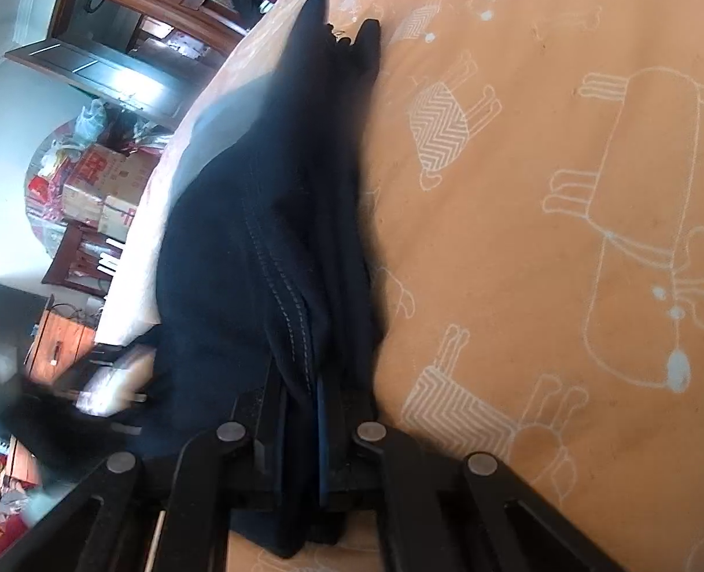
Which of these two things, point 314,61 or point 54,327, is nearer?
point 314,61

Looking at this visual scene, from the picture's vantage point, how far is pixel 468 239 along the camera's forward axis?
0.08 meters

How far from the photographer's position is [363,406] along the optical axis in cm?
8.9

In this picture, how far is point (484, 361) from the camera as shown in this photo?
0.247 feet

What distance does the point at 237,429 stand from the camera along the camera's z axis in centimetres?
7.7

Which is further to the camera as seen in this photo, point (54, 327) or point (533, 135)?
point (54, 327)

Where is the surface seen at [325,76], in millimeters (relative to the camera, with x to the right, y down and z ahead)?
(-9, -97, 146)

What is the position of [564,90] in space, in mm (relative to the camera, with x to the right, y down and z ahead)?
(55, -48, 68)

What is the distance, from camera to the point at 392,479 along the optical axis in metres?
0.06

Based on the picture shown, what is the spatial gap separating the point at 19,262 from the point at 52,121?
1.11 meters

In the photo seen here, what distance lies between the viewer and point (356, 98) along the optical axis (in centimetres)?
15.3

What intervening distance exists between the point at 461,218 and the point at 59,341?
67.43 inches

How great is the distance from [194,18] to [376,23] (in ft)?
6.83

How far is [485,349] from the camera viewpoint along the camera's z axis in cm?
7.6

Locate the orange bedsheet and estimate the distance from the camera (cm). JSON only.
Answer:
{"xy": [571, 315], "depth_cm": 5.9}

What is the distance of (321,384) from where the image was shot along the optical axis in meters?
0.09

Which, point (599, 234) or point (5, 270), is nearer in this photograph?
point (599, 234)
